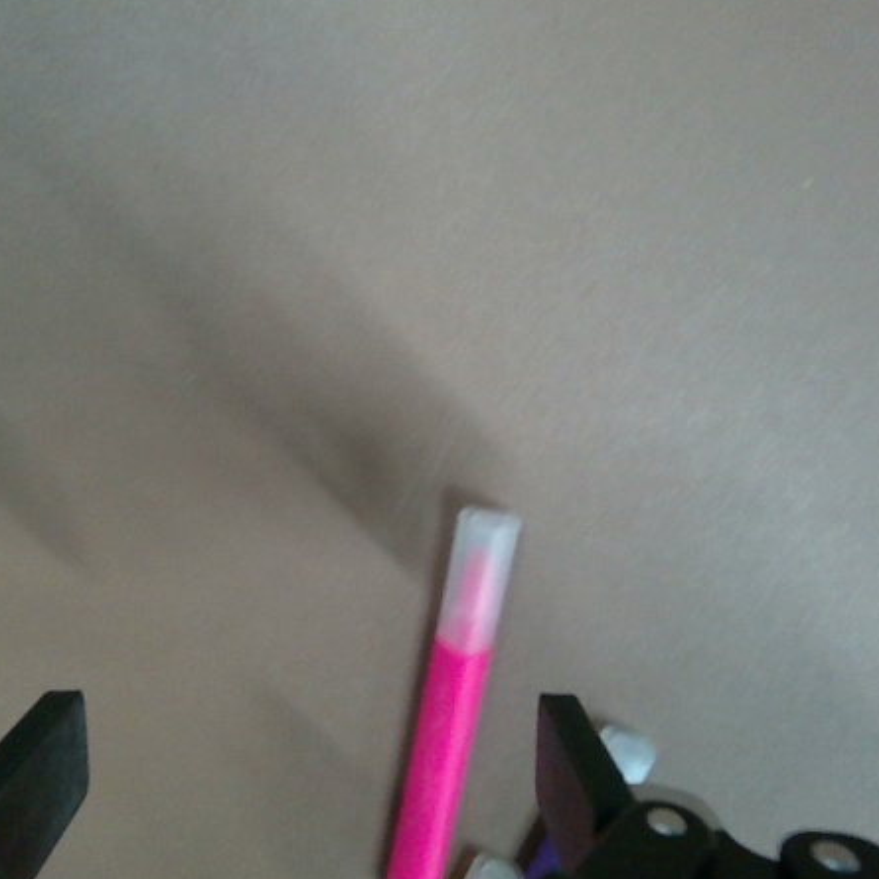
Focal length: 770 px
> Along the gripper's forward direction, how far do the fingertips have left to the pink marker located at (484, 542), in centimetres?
3.3
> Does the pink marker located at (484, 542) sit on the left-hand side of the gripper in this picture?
no
